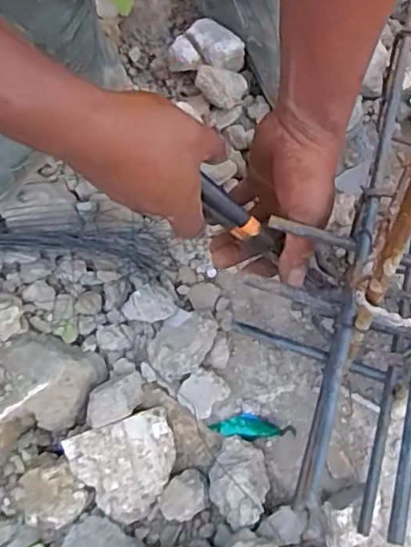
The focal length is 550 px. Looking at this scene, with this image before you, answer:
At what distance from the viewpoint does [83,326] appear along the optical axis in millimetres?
545

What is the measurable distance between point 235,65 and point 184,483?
17.61 inches

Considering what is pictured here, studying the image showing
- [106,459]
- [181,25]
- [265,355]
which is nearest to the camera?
[106,459]

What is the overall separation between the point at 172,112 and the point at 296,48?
0.101 meters

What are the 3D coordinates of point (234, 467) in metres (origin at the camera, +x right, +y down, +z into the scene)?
(0.026, 0.153, 0.468)

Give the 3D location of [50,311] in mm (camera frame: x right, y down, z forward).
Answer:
(-139, 32, 547)

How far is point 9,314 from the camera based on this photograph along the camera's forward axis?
0.501 metres

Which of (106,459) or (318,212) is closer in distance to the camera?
(318,212)

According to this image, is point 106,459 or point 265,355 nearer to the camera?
point 106,459

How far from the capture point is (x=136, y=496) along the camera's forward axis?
485 mm

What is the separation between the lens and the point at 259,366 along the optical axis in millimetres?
529

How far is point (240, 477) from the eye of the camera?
46.5 centimetres

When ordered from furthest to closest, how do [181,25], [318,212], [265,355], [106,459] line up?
1. [181,25]
2. [265,355]
3. [106,459]
4. [318,212]

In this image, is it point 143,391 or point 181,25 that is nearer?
point 143,391

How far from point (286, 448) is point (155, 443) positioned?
4.35 inches

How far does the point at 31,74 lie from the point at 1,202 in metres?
0.243

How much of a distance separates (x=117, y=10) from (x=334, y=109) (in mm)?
365

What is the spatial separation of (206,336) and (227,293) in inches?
2.65

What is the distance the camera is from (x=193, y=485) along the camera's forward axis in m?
0.488

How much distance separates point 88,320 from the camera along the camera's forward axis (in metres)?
0.546

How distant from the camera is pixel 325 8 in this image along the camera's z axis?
0.335 meters

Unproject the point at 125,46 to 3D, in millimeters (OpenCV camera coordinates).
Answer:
(-93, -267, 641)

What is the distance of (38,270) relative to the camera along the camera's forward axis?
1.754 feet
